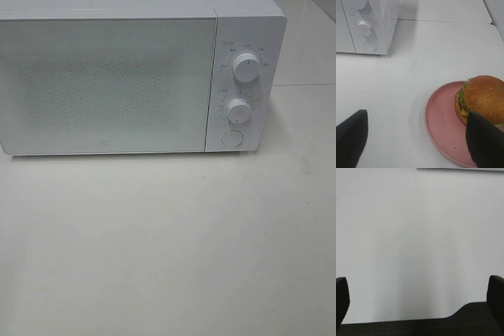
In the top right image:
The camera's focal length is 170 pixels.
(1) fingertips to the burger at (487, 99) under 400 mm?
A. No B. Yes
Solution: B
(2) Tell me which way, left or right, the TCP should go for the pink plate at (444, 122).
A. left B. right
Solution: B
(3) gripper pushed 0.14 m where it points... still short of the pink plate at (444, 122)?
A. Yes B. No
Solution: A
